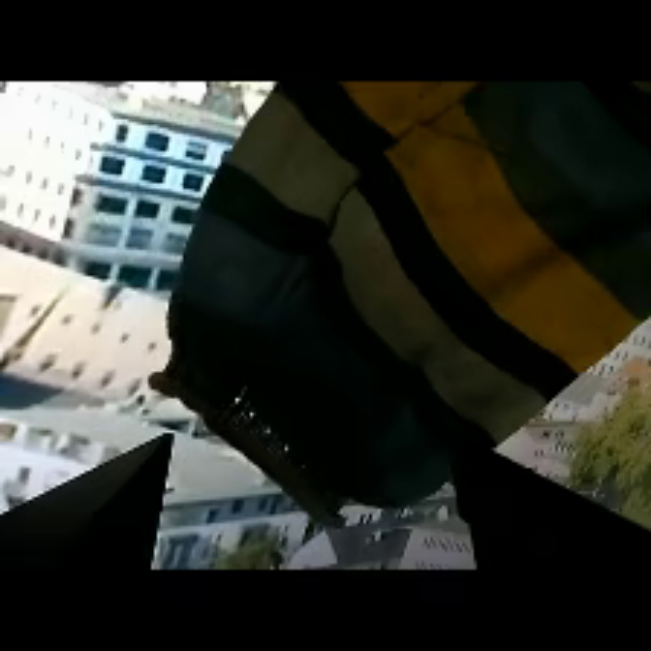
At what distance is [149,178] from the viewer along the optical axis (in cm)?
21.8

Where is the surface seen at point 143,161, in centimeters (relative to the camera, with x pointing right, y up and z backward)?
(-4.9, 5.5, -21.5)

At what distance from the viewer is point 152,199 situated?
0.22 m

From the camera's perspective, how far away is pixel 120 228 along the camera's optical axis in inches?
8.61

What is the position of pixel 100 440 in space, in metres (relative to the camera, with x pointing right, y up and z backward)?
(-0.070, -0.035, -0.240)

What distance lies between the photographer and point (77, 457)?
239 millimetres

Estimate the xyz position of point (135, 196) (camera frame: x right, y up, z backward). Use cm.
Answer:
(-5.2, 4.4, -21.8)

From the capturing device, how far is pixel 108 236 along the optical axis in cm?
21.8

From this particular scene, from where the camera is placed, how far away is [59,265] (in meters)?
0.21

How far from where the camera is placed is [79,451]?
0.784ft

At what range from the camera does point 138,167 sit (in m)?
0.21

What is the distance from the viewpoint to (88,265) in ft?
0.72
